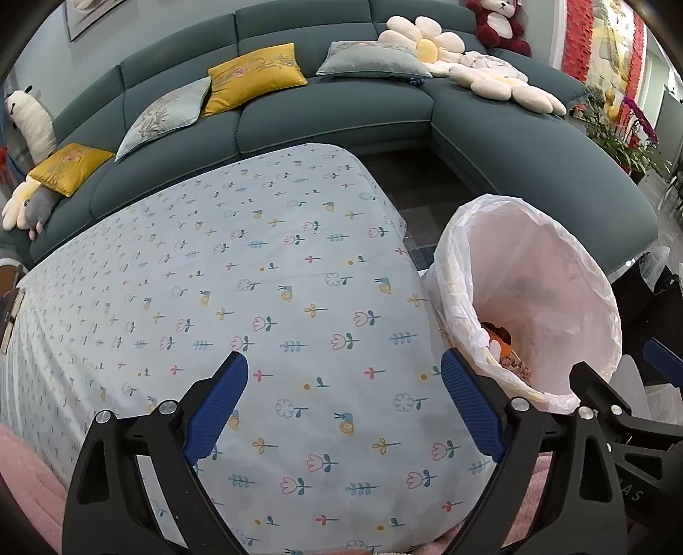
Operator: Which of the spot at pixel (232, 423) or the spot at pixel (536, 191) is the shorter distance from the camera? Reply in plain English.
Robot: Pretty sure it's the spot at pixel (232, 423).
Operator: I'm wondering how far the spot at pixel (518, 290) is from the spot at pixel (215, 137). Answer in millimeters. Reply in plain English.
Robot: Somewhere around 938 millimetres.
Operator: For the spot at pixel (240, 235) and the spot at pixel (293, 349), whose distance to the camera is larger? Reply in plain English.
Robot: The spot at pixel (240, 235) is more distant.
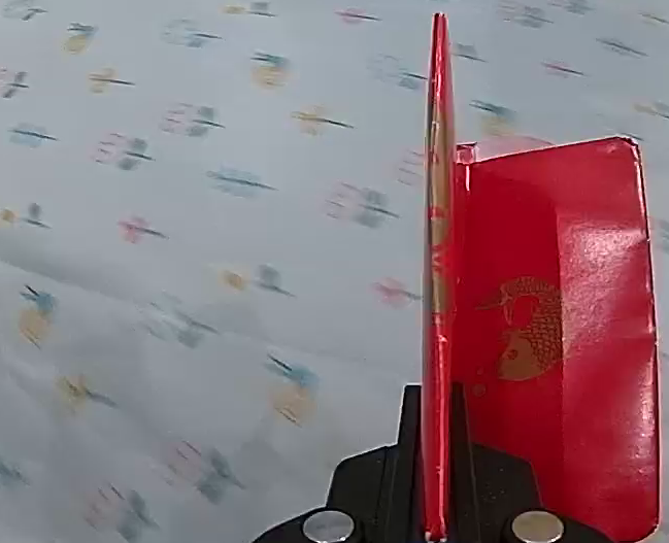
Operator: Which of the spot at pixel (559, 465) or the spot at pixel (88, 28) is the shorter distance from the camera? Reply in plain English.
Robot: Pretty sure it's the spot at pixel (559, 465).
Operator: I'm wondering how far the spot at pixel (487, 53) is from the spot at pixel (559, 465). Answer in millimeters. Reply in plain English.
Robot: Somewhere around 211 millimetres.
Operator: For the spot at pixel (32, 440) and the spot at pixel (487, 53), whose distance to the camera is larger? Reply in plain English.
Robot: The spot at pixel (487, 53) is more distant.
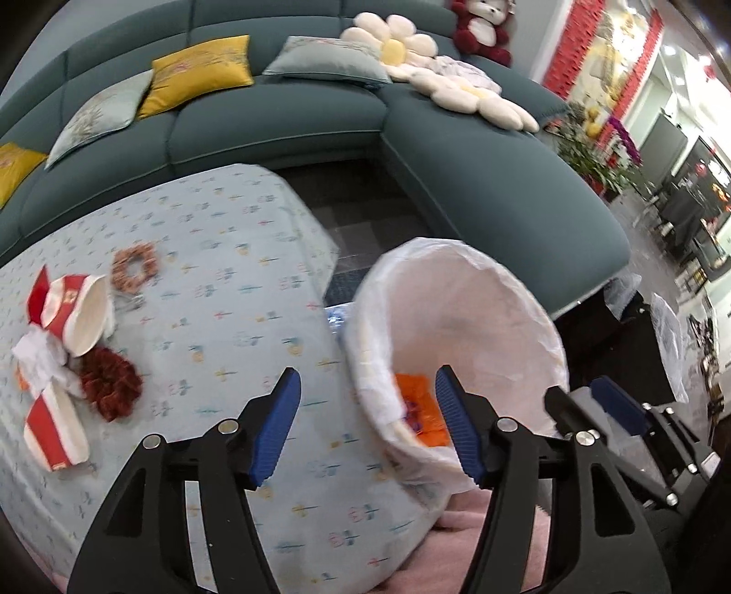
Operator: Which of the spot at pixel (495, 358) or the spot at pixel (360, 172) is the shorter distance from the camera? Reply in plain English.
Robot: Pretty sure it's the spot at pixel (495, 358).
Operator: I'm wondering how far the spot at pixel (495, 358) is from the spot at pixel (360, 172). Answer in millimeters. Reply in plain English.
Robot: Somewhere around 1045 millimetres.
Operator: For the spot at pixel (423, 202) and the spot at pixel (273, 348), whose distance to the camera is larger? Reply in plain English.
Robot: The spot at pixel (423, 202) is more distant.
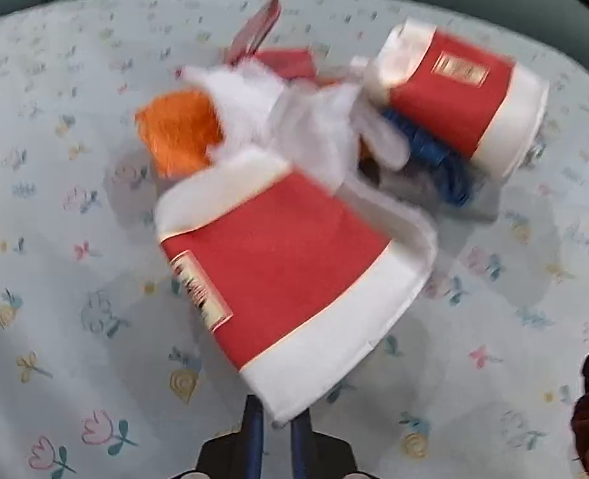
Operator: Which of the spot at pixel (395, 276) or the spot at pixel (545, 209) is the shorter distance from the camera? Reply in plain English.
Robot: Pretty sure it's the spot at pixel (395, 276).
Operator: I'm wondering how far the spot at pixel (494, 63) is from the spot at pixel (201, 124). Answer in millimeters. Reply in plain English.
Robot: Somewhere around 162 millimetres.
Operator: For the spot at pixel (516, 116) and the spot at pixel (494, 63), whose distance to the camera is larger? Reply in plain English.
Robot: The spot at pixel (494, 63) is more distant.
